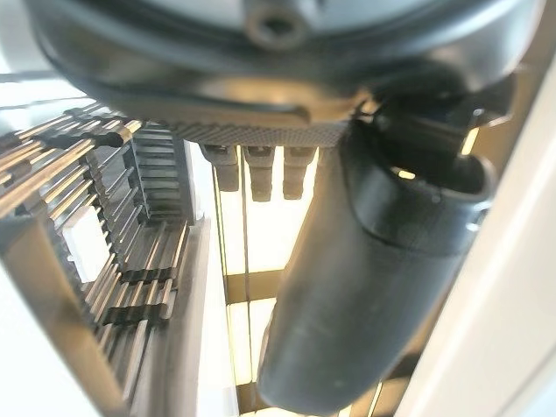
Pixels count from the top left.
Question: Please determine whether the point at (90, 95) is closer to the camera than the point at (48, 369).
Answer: yes

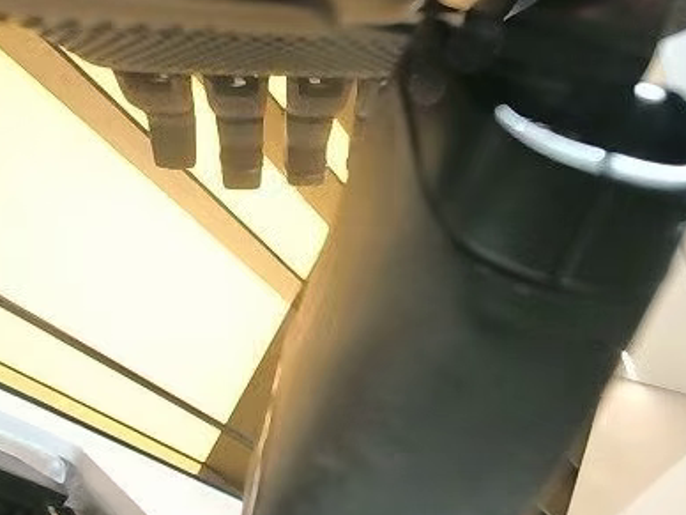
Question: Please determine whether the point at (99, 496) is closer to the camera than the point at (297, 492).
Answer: no

